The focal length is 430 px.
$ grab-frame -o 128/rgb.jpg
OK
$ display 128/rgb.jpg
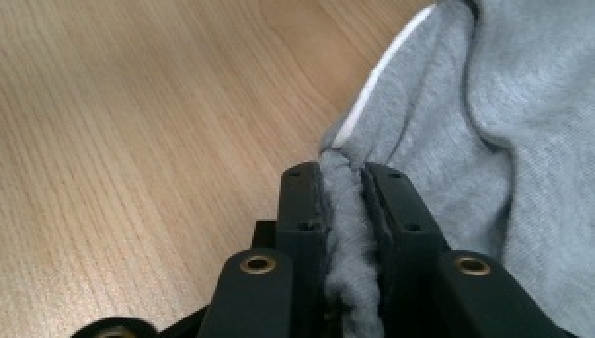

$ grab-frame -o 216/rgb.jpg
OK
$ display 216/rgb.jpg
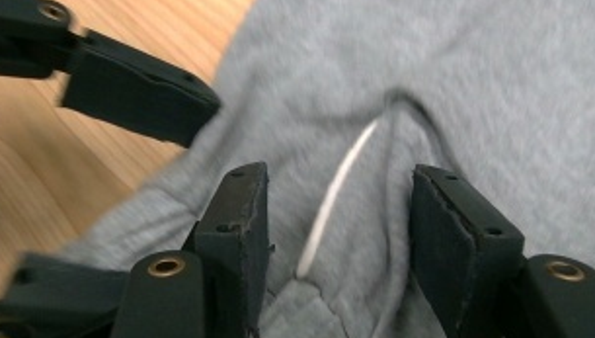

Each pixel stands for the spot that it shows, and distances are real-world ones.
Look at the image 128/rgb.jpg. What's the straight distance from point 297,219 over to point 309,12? Straight-line distance, point 297,219 to point 309,12: 4.0 inches.
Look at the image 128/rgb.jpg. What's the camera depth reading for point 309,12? The z-distance from the camera to point 309,12 is 6.2 inches.
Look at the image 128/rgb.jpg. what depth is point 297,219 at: Point 297,219 has a depth from the camera of 3.1 inches.
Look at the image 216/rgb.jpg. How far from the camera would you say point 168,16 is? Seen from the camera, point 168,16 lies at a depth of 7.6 inches.
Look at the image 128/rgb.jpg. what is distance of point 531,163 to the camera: From the lens, point 531,163 is about 4.4 inches away.
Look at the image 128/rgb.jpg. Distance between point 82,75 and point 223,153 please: The segment joining point 82,75 and point 223,153 has a length of 2.1 inches.
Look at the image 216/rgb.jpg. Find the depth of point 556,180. Measured from the camera, point 556,180 is 4.8 inches away.
